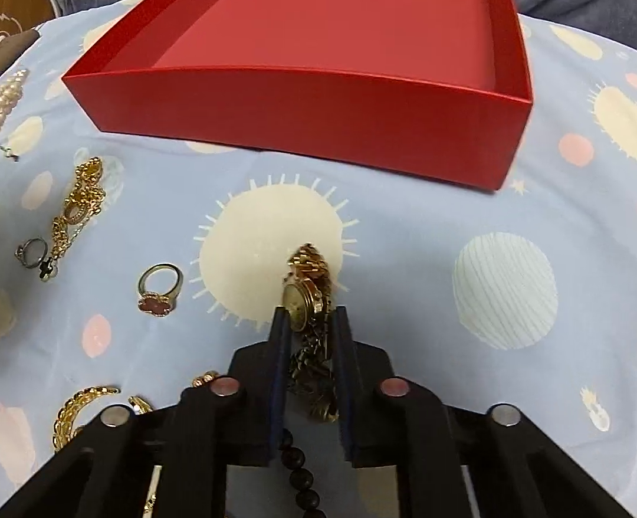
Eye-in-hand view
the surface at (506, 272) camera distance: 5 inches
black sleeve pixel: No black sleeve in this image
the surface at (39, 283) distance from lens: 6 inches
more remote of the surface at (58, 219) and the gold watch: The surface at (58, 219)
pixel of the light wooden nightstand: Light wooden nightstand not visible
